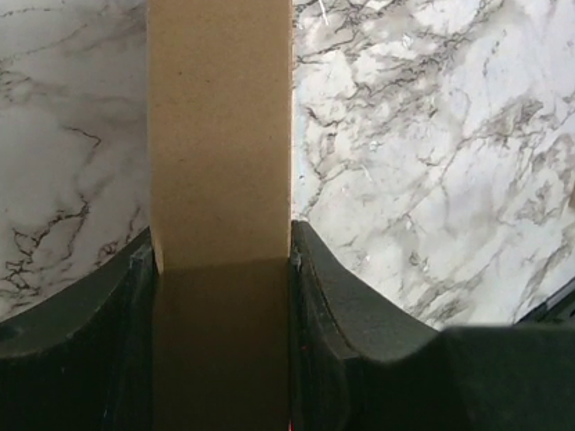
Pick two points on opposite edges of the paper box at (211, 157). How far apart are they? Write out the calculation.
Physical span ≈ 2.8 cm
Opposite edges: (151, 158), (290, 157)
Span in the image = √((290 - 151)² + (158 - 157)²) = 139 px
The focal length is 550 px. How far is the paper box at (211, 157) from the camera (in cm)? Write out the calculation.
Distance from the camera = focal length · physical span / span in the image = 550 · 2.8 / 139 = 11.1 cm
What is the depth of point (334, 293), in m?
0.093
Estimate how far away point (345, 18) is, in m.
0.299
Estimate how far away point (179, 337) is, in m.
0.115
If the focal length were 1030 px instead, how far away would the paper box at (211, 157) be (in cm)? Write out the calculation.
Distance from the camera = focal length · physical span / span in the image = 1030 · 2.8 / 139 = 20.7 cm
